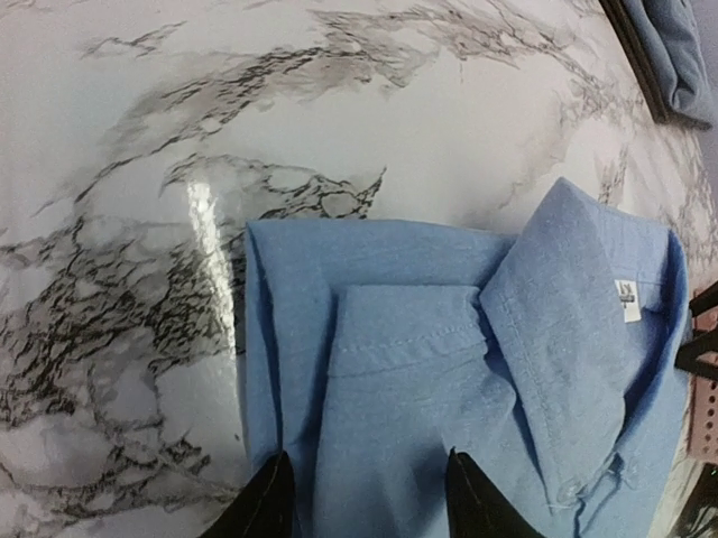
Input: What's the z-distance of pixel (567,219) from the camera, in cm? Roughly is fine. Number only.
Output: 14
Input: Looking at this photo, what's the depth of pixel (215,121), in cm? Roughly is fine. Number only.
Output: 10
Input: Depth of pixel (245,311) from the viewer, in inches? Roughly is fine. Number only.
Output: 4
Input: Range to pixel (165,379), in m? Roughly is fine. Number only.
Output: 0.09
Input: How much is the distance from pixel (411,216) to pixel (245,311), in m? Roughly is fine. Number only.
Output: 0.07
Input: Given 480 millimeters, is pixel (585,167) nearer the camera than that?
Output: Yes
